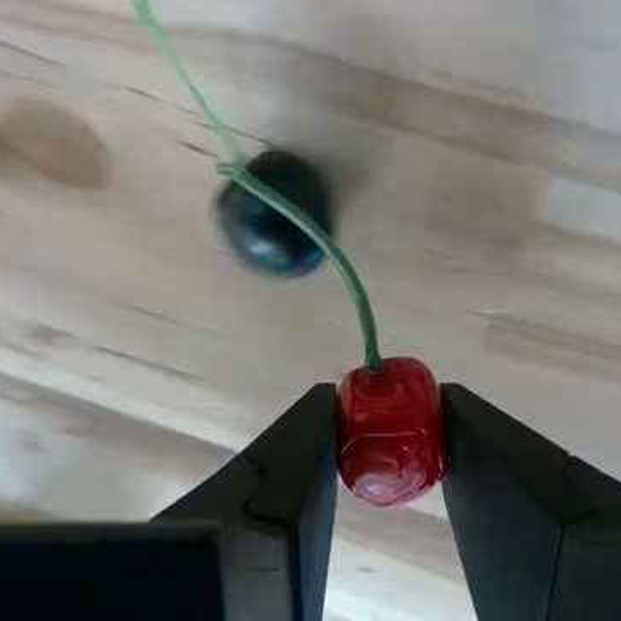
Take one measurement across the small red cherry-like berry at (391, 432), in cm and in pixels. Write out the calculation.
True size ~ 2.4 cm
Edges: (391, 359), (391, 504)
Size in the image = 504 - 359 = 145 px
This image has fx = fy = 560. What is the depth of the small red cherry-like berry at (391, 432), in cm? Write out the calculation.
Depth = focal length * true size / size in the image = 560 * 2.4 / 145 = 9.3 cm
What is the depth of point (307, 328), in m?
0.131
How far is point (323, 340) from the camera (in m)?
0.131
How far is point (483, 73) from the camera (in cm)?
10.6
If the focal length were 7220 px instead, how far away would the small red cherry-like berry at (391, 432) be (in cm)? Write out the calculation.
Depth = focal length * true size / size in the image = 7220 * 2.4 / 145 = 119.5 cm
